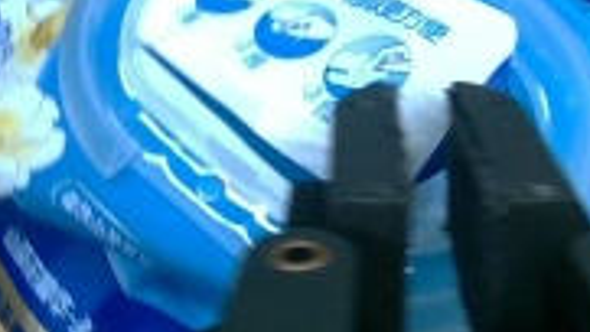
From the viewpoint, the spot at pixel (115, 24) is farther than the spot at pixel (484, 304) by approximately 40 mm.
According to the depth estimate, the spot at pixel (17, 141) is 106 mm from the camera.
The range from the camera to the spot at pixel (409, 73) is 103 mm.
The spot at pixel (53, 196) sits 102 mm from the camera.
